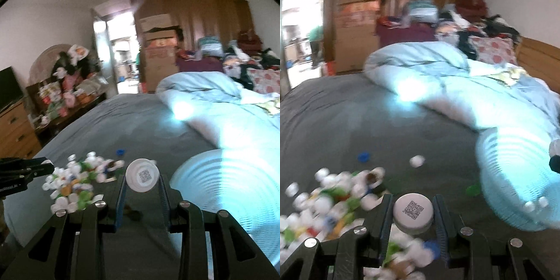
<question>Estimate how far from the lens the green cap at <473, 190> is. Tell me briefly.</question>
<answer>About 39.6 cm.</answer>
<question>Estimate how far from the lens the basket at <523, 183> is. Tell me briefly.</question>
<answer>About 43.6 cm.</answer>
<question>Estimate how far from the lens the white bottle cap at <413, 211> is. Tell me briefly.</question>
<answer>About 10.0 cm.</answer>
<question>Estimate how far from the lens the surface at <350, 139> is. Tell me briefly.</question>
<answer>About 50.6 cm.</answer>
<question>Estimate how far from the lens the loose white cap at <416, 161> is. Tell me briefly.</question>
<answer>About 45.2 cm.</answer>
<question>Estimate how far from the lens the blue cap at <363, 156> is. Tell me briefly.</question>
<answer>About 44.7 cm.</answer>
